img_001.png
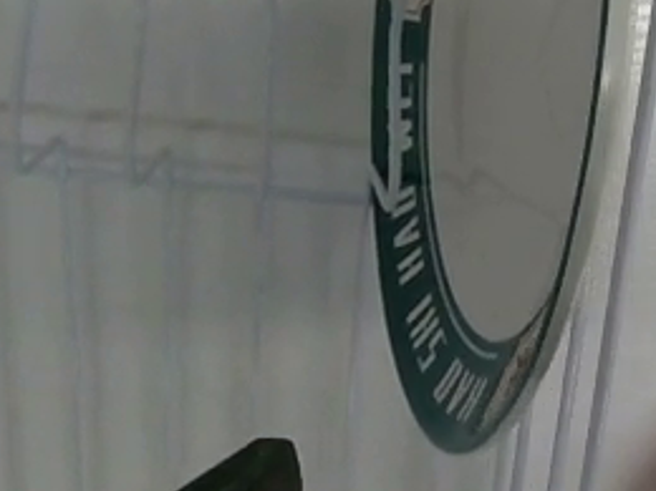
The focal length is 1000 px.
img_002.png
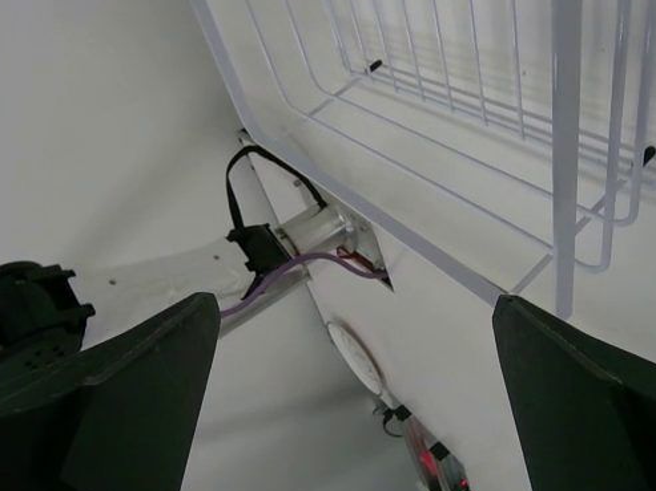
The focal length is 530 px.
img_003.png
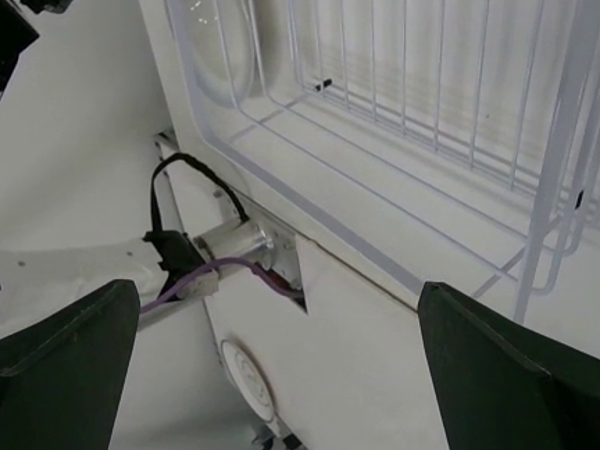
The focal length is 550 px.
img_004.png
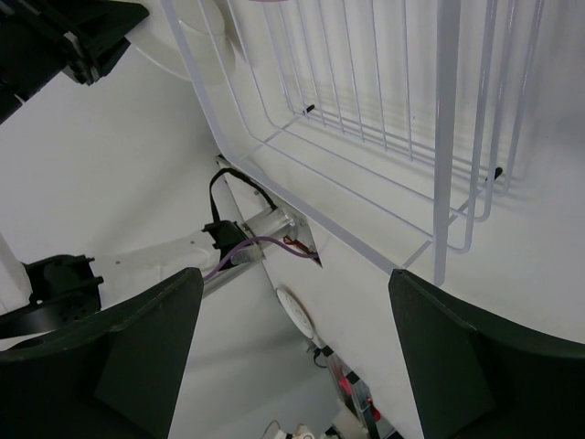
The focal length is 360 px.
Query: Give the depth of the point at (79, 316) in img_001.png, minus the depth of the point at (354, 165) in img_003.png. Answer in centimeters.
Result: -13.1 cm
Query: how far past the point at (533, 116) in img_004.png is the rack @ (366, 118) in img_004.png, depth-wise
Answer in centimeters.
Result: 13.7 cm
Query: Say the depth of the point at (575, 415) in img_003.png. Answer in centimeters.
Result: 7.2 cm
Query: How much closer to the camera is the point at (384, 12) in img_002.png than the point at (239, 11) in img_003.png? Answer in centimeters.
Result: 12.6 cm
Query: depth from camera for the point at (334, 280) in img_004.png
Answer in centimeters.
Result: 69.1 cm
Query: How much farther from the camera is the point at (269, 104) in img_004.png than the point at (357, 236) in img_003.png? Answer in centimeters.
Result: 18.9 cm
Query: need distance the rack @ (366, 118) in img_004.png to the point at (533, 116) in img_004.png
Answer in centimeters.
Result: 16.4 cm
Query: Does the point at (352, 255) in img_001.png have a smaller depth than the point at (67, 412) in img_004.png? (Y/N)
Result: N
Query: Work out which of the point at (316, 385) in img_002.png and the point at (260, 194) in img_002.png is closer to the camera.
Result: The point at (260, 194) in img_002.png
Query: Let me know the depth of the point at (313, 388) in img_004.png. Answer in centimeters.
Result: 173.7 cm
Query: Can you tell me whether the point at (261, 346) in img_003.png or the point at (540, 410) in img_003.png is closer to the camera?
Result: The point at (540, 410) in img_003.png
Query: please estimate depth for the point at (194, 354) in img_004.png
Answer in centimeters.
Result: 123.9 cm
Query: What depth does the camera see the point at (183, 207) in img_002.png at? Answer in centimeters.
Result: 99.1 cm
